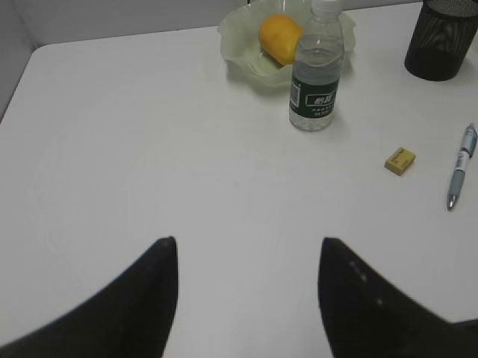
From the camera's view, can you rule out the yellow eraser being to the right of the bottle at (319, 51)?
no
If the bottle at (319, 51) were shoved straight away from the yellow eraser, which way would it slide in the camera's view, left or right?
left
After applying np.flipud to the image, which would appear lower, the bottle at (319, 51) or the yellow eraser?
the bottle
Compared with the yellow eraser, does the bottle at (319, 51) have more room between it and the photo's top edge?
no
